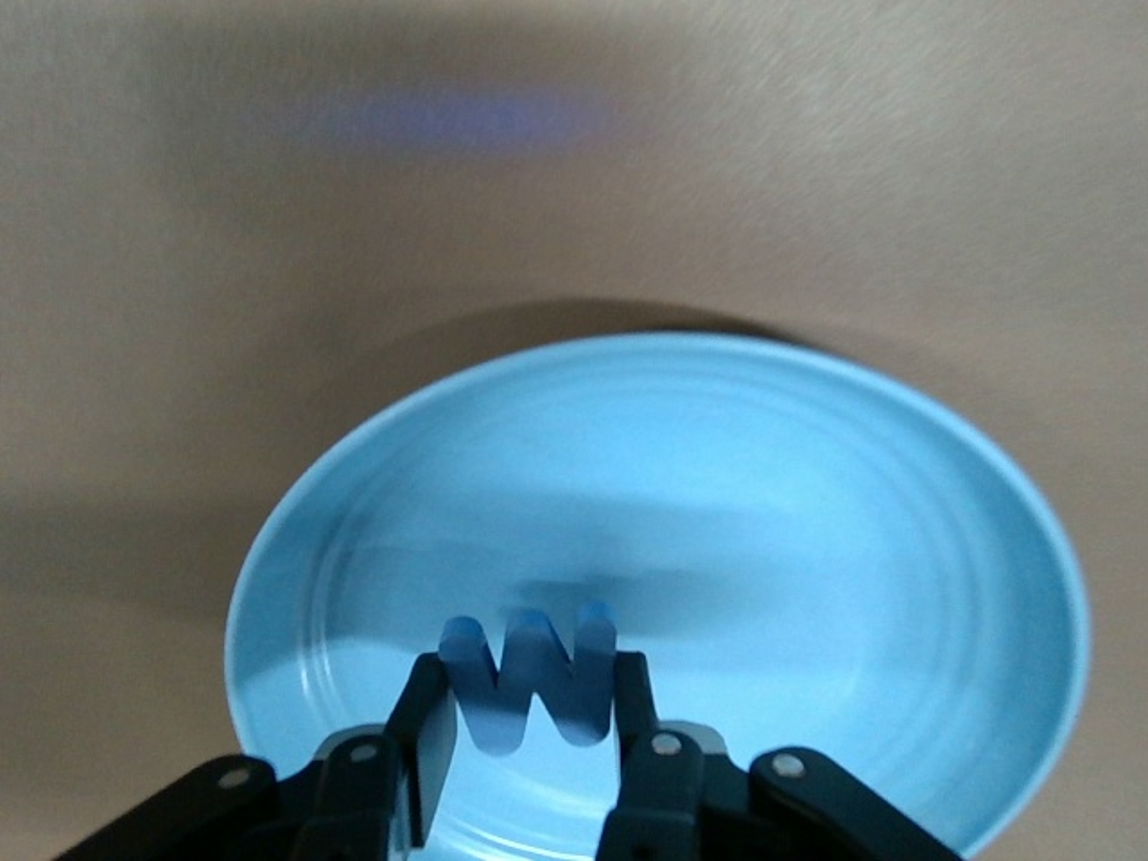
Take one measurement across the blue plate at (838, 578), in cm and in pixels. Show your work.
Real size ≈ 17.3 cm
Edges: (267, 526), (1088, 623)
Size in the image = √((1088 − 267)² + (623 − 526)²) = 827 px
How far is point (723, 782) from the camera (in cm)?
11.3
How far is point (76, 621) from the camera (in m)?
0.184
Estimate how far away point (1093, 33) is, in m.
0.122
